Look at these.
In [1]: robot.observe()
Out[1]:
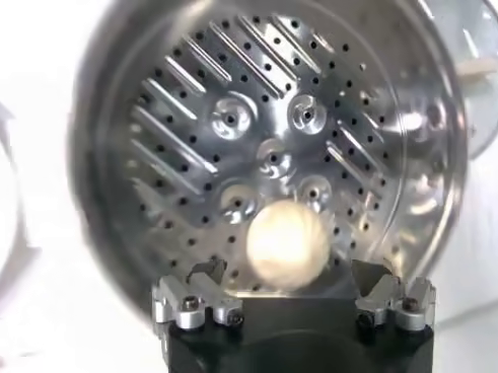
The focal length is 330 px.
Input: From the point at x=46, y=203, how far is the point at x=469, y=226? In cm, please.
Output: Around 66.7 centimetres
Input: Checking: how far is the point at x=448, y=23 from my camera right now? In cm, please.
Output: Around 53.3 centimetres
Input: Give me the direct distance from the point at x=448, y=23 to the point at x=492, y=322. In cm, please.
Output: Around 49.0 centimetres
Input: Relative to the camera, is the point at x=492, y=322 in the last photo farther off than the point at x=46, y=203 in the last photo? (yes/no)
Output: Yes
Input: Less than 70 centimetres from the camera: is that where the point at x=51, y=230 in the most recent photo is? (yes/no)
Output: Yes
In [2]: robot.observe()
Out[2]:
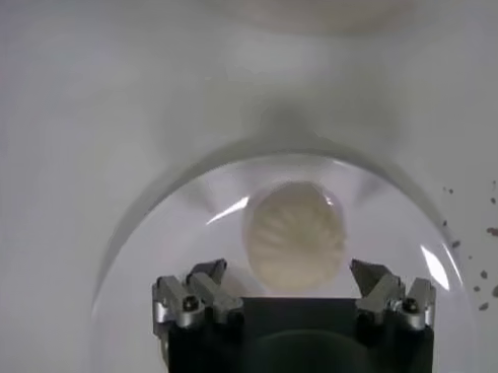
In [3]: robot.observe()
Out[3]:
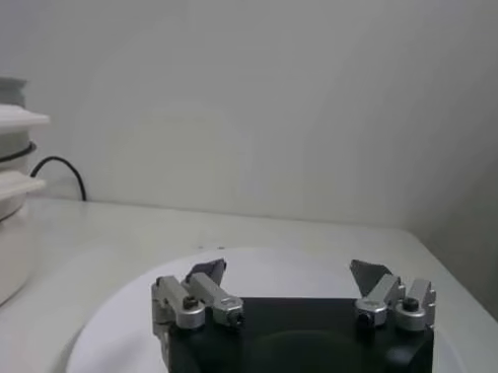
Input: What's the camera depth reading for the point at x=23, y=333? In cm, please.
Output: Around 31.4 centimetres
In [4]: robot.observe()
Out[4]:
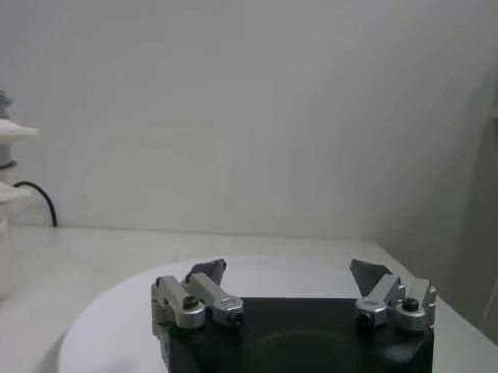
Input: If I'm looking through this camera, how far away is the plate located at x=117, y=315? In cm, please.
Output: Around 32.9 centimetres
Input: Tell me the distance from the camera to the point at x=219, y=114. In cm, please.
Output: Around 62.8 centimetres
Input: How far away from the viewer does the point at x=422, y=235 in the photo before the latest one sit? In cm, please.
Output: Around 61.8 centimetres
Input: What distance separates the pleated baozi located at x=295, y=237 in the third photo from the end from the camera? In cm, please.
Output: Around 26.1 centimetres
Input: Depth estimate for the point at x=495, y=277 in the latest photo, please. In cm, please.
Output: Around 68.8 centimetres
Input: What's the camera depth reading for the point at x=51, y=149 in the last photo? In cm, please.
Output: Around 64.2 centimetres
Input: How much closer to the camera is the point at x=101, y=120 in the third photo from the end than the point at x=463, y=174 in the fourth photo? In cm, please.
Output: 37.1 centimetres
